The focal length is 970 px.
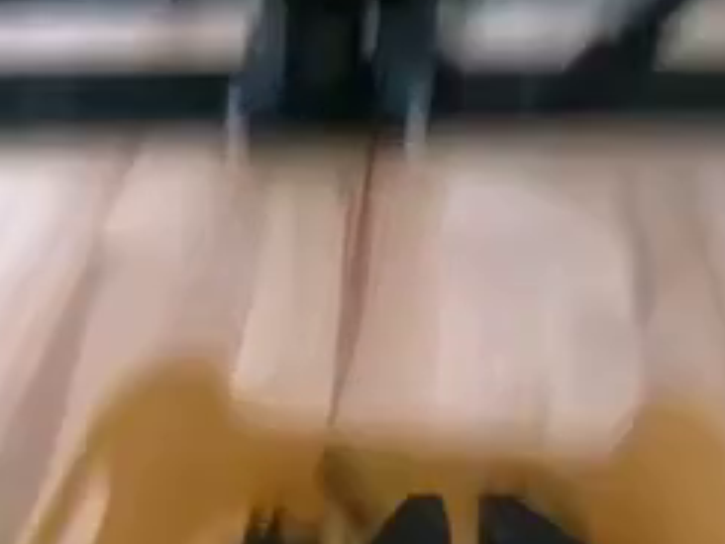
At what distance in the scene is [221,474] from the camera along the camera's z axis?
1.131 feet

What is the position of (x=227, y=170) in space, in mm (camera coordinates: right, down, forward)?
(-80, -58, 580)

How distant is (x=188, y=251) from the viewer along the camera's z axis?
0.516 meters

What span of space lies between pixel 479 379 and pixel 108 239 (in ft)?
0.745

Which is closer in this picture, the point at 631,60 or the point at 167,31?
the point at 631,60

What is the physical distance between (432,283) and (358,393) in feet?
0.281

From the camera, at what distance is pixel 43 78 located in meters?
0.667

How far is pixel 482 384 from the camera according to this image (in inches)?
16.59

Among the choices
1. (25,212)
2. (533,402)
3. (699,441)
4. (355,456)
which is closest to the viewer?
(699,441)

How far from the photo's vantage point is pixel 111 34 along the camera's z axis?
28.34 inches

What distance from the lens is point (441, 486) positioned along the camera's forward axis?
334mm

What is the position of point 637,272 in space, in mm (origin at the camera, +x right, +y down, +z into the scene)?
(137, 1, 481)

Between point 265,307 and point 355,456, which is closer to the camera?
point 355,456

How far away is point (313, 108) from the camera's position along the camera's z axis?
1.976 ft

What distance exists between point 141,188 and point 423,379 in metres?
0.231

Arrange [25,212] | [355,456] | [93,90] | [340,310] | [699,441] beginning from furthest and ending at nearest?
[93,90] > [25,212] > [340,310] > [355,456] > [699,441]

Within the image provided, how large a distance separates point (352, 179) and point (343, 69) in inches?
2.81

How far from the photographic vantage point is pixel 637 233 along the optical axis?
0.507 m

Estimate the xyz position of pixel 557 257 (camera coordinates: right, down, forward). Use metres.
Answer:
(0.099, -0.007, 0.494)

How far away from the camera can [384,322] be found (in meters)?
0.459

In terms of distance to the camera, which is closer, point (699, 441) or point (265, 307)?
point (699, 441)

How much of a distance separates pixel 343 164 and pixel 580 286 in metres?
0.173

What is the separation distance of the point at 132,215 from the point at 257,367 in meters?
0.153
